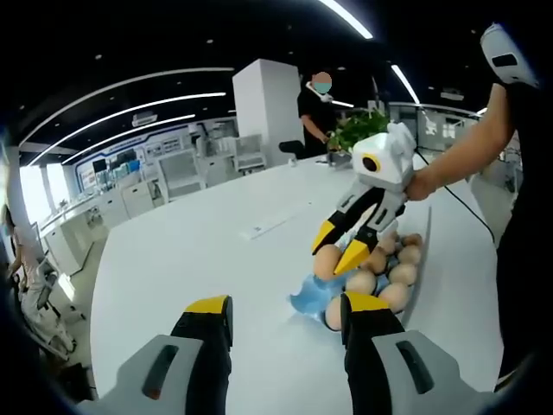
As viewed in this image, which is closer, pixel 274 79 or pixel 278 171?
pixel 278 171

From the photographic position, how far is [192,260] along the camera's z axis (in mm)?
362

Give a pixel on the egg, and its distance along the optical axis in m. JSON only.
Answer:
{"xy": [327, 262], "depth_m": 0.210}

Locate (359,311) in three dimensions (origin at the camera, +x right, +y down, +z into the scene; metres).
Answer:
(0.041, 0.054, 0.080)

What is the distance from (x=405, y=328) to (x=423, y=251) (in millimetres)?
196

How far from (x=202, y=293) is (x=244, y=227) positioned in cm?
23.3

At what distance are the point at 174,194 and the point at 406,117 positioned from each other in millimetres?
7266

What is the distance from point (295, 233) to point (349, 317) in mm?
351

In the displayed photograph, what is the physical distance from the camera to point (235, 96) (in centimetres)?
343.8

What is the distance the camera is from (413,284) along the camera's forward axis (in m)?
0.189

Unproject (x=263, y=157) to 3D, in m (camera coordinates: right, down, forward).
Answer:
(-0.304, -0.836, 2.835)

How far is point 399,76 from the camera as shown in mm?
2761

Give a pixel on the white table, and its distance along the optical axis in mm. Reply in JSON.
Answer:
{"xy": [199, 251], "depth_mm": 394}

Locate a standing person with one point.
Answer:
(315, 108)

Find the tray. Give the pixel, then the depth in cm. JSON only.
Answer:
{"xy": [307, 301], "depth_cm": 22.5}

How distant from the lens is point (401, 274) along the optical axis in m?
0.201

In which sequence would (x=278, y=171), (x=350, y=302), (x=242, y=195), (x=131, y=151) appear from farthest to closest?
(x=131, y=151), (x=278, y=171), (x=242, y=195), (x=350, y=302)

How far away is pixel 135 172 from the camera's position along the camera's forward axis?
1.769 m

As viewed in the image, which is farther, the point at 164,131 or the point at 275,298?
the point at 164,131

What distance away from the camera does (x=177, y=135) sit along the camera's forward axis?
6.499m

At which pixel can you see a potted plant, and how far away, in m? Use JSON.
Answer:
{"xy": [359, 130], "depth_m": 0.759}

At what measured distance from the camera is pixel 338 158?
3.282 ft
